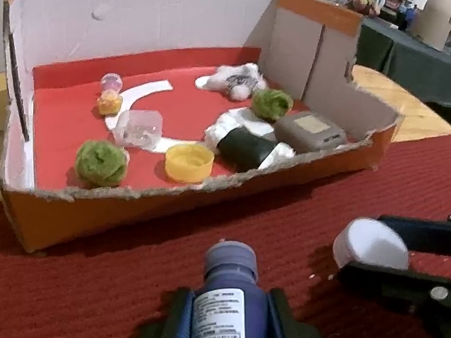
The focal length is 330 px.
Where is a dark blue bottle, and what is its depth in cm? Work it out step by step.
Pixel: (230, 308)
Edge pixels: (192, 316), (268, 318)
Span in pixels = sqrt((268 - 192)**2 + (318 - 316)**2) = 76 px
Physical span ~ 2.4 cm
Depth = focal length * physical span / span in pixels = 330 * 2.4 / 76 = 10.4 cm
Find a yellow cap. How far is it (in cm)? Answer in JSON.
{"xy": [186, 162], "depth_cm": 20.7}
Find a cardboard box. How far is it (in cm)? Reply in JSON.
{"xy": [304, 40], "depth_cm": 30.0}
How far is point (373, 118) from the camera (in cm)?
25.3
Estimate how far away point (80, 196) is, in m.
0.125
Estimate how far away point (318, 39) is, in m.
0.282
